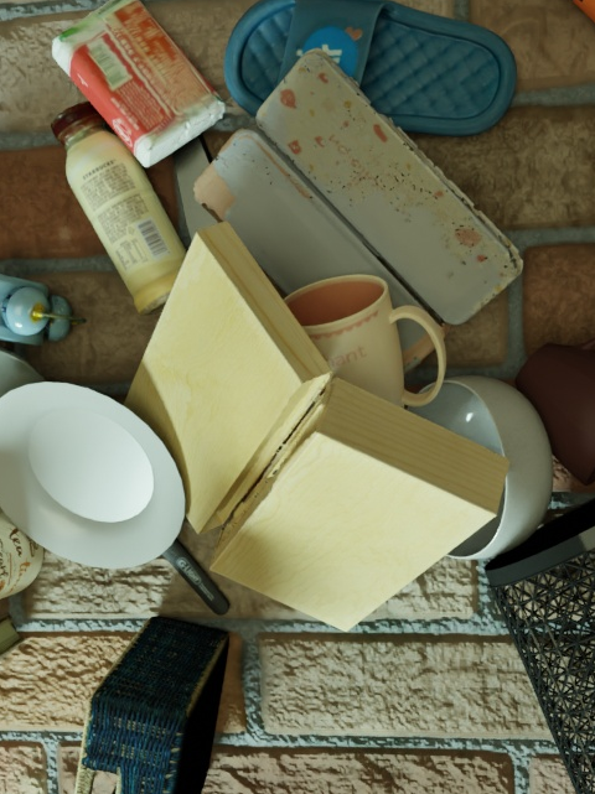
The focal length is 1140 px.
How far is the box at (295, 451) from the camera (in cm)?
79.5
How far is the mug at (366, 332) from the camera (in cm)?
80.2
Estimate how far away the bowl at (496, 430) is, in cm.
82.5
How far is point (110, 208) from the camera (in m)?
0.842
